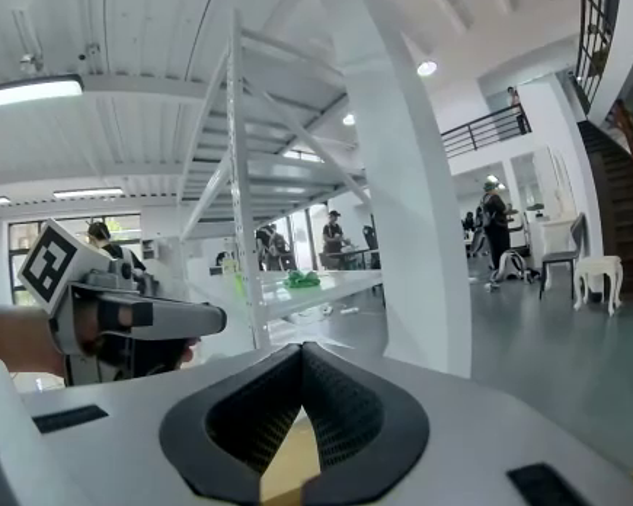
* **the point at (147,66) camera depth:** 1.42 m.
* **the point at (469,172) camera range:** 4.54 m.
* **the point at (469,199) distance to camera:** 5.01 m.
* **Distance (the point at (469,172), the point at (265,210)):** 5.43 m.
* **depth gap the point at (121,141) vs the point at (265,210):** 1.09 m.
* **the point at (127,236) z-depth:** 3.67 m.
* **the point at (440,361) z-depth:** 0.60 m.
